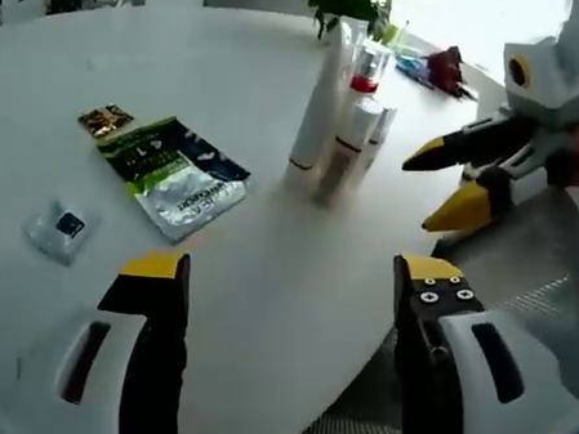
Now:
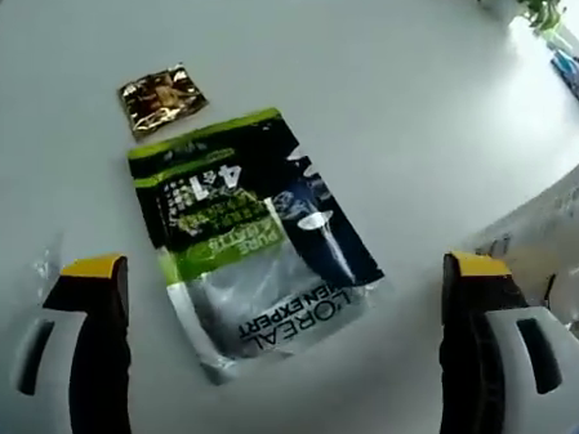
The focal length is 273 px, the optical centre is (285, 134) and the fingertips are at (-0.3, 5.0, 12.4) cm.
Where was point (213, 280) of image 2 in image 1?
[158, 187]
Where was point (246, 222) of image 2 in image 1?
[169, 161]
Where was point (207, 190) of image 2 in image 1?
[146, 151]
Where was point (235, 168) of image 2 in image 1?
[158, 141]
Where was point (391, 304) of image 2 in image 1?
[262, 190]
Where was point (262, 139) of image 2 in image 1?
[170, 129]
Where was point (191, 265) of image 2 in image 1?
[145, 184]
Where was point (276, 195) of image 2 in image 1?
[182, 148]
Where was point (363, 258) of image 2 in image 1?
[238, 169]
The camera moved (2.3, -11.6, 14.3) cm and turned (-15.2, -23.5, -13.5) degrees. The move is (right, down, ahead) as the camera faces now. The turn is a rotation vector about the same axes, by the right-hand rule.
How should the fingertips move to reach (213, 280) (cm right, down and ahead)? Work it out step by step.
Same point in image 1: (158, 187)
Lens distortion: too large to triangulate
Estimated depth ≈ 13.3 cm
Right of the camera ≈ -4.0 cm
Down from the camera ≈ 8.1 cm
From the fingertips = (right, down, depth) − fingertips = (-4.0, 8.1, 13.3) − (-0.3, 5.0, 12.4) = (-3.7, 3.1, 0.9) cm
If I closed now, would that point be between the fingertips? no
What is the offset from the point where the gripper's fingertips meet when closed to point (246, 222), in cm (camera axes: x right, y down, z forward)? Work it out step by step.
Same point in image 1: (169, 161)
Lens distortion: small
Without the rotation = (169, 161) rotated by (15.2, 23.5, 13.5) degrees = (291, 75)
Parallax in y = 75 − 222 = -147 px
Pixels from centre = 75 − 134 = -59 px
Depth = (focal length × move down − pixels from centre × move ahead) ÷ parallax = (273 × (-11.6) − (-59) × 14.3) ÷ (-147) = (-3166.8 − (-843.7)) ÷ (-147) = -2323.1 ÷ (-147) = 15.8 cm
Right of the camera ≈ -2.3 cm
Down from the camera ≈ 5.3 cm
From the fingertips = (right, down, depth) − fingertips = (-2.3, 5.3, 15.8) − (-0.3, 5.0, 12.4) = (-2.0, 0.3, 3.4) cm
If I closed now, would that point be between the fingertips? no
